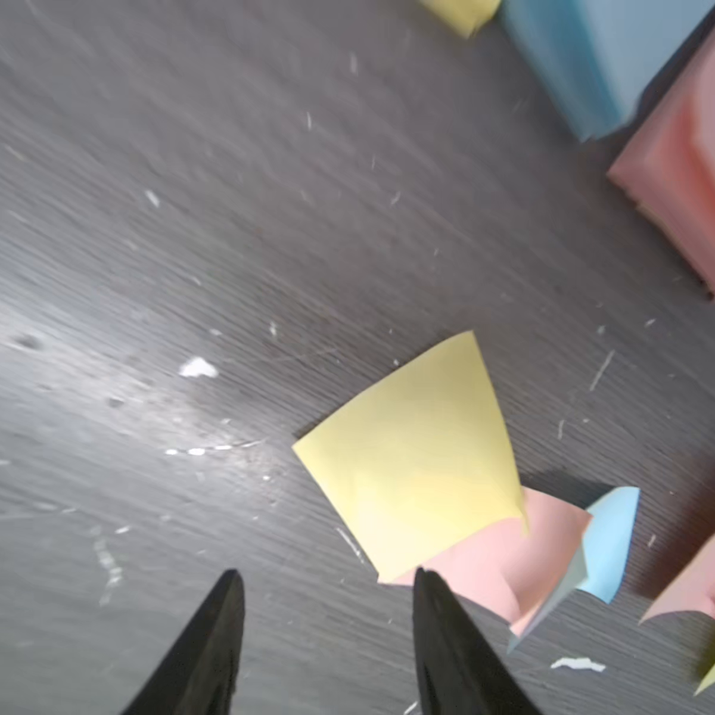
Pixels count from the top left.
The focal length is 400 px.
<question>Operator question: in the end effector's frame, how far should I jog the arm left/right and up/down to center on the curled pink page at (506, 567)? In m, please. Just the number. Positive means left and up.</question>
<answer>(-0.071, -0.061)</answer>
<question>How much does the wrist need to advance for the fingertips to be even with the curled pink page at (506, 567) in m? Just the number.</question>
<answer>0.053</answer>
